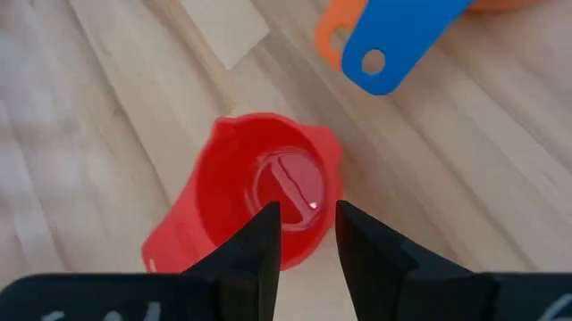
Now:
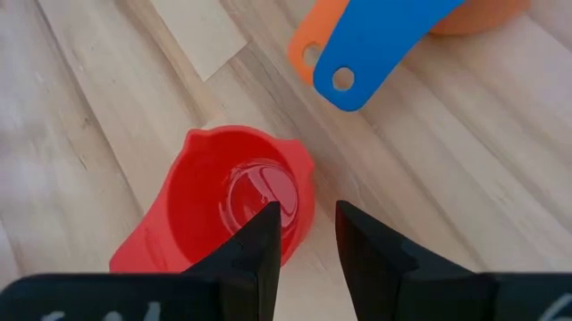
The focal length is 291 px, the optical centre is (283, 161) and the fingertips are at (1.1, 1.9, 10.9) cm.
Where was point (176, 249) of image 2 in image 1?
[205, 236]
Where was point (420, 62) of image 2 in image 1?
[455, 42]
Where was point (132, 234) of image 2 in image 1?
[161, 224]
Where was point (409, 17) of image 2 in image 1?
out of view
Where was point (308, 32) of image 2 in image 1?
[336, 15]
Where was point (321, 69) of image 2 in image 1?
[350, 53]
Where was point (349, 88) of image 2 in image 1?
[380, 71]
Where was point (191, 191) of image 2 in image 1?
[218, 179]
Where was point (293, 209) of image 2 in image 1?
[320, 198]
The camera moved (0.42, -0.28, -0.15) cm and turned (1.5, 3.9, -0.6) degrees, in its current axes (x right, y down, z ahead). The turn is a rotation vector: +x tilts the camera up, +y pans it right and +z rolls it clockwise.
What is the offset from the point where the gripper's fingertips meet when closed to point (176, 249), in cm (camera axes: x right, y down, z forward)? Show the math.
Same point in image 1: (205, 236)
Lens distortion: small
Without the rotation = (205, 236) rotated by (-1.5, -3.9, 0.6) degrees = (182, 245)
Disparity in x = 182 - 176 = 6 px, too small to triangulate
Depth ~ 14.4 cm
Right of the camera = (x - centre x) * depth / focal length = (176 - 283) * 14.4 / 291 = -5.3 cm
Down from the camera = (y - centre y) * depth / focal length = (249 - 161) * 14.4 / 291 = 4.4 cm
Offset = (right, down, depth) - fingertips = (-5.3, 4.4, 14.4) - (1.1, 1.9, 10.9) = (-6.4, 2.5, 3.5) cm
Between the fingers? no
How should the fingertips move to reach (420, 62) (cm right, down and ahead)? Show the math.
Same point in image 1: (455, 42)
Lens distortion: small
Without the rotation = (455, 42) rotated by (-1.5, -3.9, 0.6) degrees = (429, 57)
Disparity in x = 429 - 420 = 9 px, too small to triangulate
Depth ~ 16.0 cm
Right of the camera = (x - centre x) * depth / focal length = (420 - 283) * 16.0 / 291 = 7.5 cm
Down from the camera = (y - centre y) * depth / focal length = (62 - 161) * 16.0 / 291 = -5.4 cm
Offset = (right, down, depth) - fingertips = (7.5, -5.4, 16.0) - (1.1, 1.9, 10.9) = (6.4, -7.3, 5.1) cm
Between the fingers? no
